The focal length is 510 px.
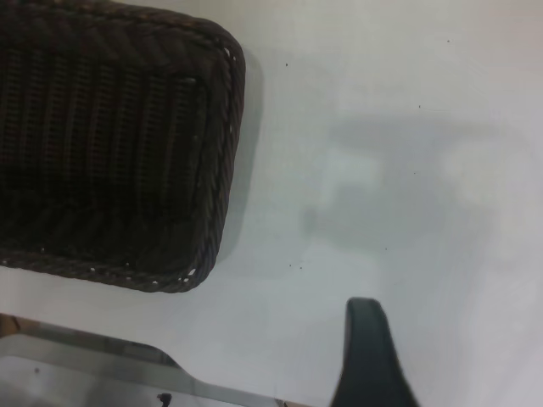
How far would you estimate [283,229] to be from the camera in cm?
46.7

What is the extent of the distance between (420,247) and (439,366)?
4.36 inches

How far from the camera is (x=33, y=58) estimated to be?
45.2cm

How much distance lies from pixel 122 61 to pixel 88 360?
51.2 centimetres

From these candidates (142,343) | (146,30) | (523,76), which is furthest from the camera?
(142,343)

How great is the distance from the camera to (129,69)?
1.457ft

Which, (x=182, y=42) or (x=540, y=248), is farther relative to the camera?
(x=540, y=248)

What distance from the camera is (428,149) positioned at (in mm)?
451

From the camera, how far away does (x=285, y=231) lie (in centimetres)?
46.7

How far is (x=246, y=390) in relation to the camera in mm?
487

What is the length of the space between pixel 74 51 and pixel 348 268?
30.1 centimetres

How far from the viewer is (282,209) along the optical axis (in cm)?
46.6

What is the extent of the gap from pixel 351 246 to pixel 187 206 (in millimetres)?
151

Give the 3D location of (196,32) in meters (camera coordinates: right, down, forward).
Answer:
(-0.048, -0.119, 0.352)

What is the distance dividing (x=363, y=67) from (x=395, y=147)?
75 millimetres

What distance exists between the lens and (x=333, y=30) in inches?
17.61

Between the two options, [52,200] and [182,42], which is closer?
[182,42]

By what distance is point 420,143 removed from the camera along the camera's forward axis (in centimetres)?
45.1

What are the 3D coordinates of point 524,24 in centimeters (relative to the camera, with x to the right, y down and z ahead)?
(21.6, -15.4, 43.5)

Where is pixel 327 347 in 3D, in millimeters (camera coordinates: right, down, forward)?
(56, 128, 475)

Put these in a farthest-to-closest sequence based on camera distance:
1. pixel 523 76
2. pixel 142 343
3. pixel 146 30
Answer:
1. pixel 142 343
2. pixel 523 76
3. pixel 146 30

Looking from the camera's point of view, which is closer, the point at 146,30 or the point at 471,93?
the point at 146,30

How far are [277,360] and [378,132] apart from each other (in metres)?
0.228
